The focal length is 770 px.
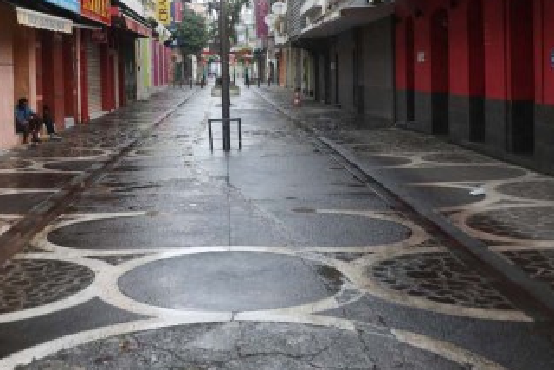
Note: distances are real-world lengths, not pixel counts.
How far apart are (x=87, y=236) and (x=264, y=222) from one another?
196 cm

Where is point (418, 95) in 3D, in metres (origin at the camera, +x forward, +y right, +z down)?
(20.39, 3.69, -2.36)

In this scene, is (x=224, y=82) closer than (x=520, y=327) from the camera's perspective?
No

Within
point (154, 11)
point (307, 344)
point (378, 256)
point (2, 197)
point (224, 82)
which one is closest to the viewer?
point (307, 344)

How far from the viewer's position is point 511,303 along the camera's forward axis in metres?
5.81

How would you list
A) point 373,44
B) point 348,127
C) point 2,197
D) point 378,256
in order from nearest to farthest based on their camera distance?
1. point 378,256
2. point 2,197
3. point 348,127
4. point 373,44

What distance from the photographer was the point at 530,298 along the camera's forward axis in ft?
19.4

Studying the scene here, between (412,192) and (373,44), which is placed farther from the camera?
(373,44)

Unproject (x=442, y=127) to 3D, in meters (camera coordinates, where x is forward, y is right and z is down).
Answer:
(18.96, 4.00, -1.43)

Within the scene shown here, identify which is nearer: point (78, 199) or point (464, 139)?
point (78, 199)

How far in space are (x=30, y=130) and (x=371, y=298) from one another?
44.9 ft

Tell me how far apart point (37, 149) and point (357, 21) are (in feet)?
45.2

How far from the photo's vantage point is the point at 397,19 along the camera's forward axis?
22.5 meters

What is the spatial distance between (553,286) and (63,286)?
3821 mm

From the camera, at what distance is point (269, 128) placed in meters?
22.5

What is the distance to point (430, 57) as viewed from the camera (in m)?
19.1

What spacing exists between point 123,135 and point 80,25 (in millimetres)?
4494

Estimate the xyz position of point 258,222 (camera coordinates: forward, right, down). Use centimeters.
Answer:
(874, -21, 41)

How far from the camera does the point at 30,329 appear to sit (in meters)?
5.18

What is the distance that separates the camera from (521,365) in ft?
15.1

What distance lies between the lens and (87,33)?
26.4 metres

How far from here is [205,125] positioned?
24.0 m

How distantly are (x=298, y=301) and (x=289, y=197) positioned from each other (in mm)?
4796
